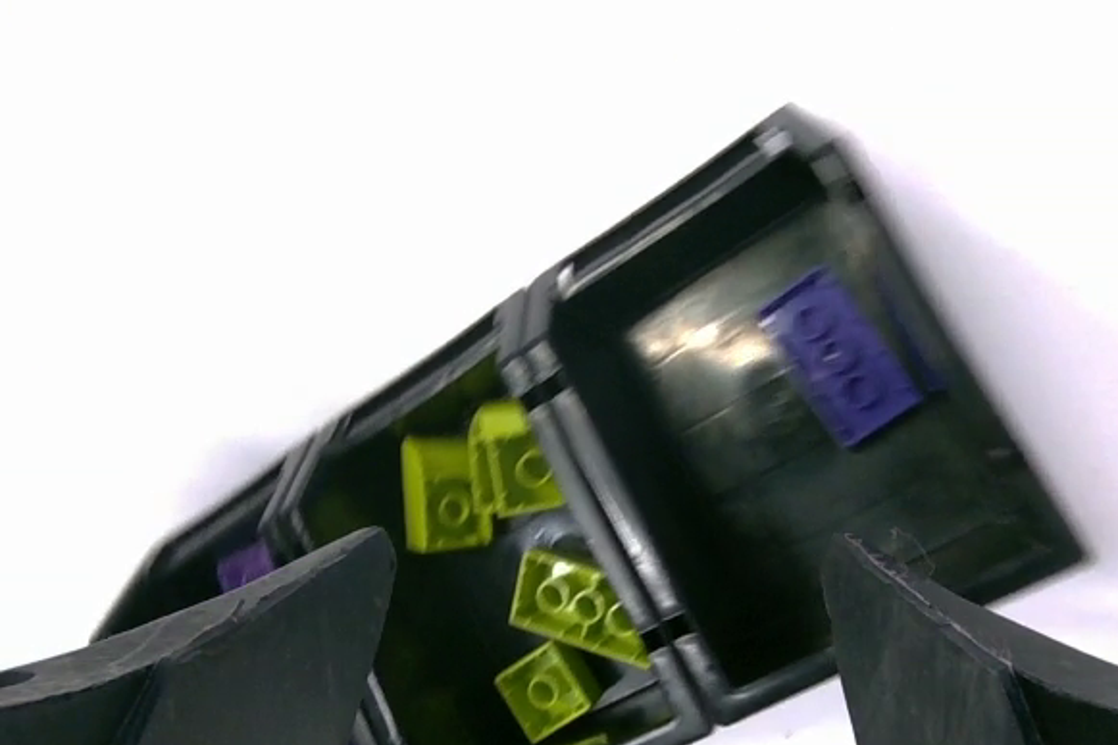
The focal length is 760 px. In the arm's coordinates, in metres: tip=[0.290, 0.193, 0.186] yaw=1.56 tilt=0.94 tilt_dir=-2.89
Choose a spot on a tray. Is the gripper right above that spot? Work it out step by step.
Tray: pixel (963, 368)
Going straight down, the gripper lands at: (761, 510)
Gap right in the picture ~ 0.072 m
Gap up in the picture ~ 0.044 m
Picture right, in the arm's axes = (cos(yaw), sin(yaw)) = (cos(1.56), sin(1.56)) = (0.011, 1.000)
Picture up, in the arm's axes = (-sin(yaw), cos(yaw)) = (-1.000, 0.011)
Move = gap right * picture right + gap up * picture up = 0.072 * (0.011, 1.000) + 0.044 * (-1.000, 0.011) = (-0.043, 0.072) m
Goal = tip + move = (0.290, 0.193) + (-0.043, 0.072) = (0.247, 0.265) m
Distance to move = sqrt((-0.043)**2 + 0.072**2) = 0.084 m
Lined up (within 0.02 m)? 0.084 >= 0.02, so no
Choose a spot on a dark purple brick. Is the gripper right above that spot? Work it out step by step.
Dark purple brick: pixel (838, 355)
Going straight down, the gripper lands at: (761, 510)
Gap right in the picture ~ 0.032 m
Gap up in the picture ~ 0.059 m
Picture right, in the arm's axes = (cos(yaw), sin(yaw)) = (cos(1.56), sin(1.56)) = (0.011, 1.000)
Picture up, in the arm's axes = (-sin(yaw), cos(yaw)) = (-1.000, 0.011)
Move = gap right * picture right + gap up * picture up = 0.032 * (0.011, 1.000) + 0.059 * (-1.000, 0.011) = (-0.059, 0.033) m
Goal = tip + move = (0.290, 0.193) + (-0.059, 0.033) = (0.231, 0.226) m
Distance to move = sqrt((-0.059)**2 + 0.033**2) = 0.068 m
Lined up (within 0.02 m)? 0.068 >= 0.02, so no
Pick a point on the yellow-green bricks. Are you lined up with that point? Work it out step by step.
Yellow-green bricks: pixel (570, 601)
Going straight down, the gripper lands at: (761, 510)
Gap right in the picture ~ -0.074 m
Gap up in the picture ~ -0.038 m
Picture right, in the arm's axes = (cos(yaw), sin(yaw)) = (cos(1.56), sin(1.56)) = (0.011, 1.000)
Picture up, in the arm's axes = (-sin(yaw), cos(yaw)) = (-1.000, 0.011)
Move = gap right * picture right + gap up * picture up = -0.074 * (0.011, 1.000) + (-0.038) * (-1.000, 0.011) = (0.037, -0.074) m
Goal = tip + move = (0.290, 0.193) + (0.037, -0.074) = (0.327, 0.119) m
Distance to move = sqrt(0.037**2 + (-0.074)**2) = 0.083 m
Lined up (within 0.02 m)? 0.083 >= 0.02, so no
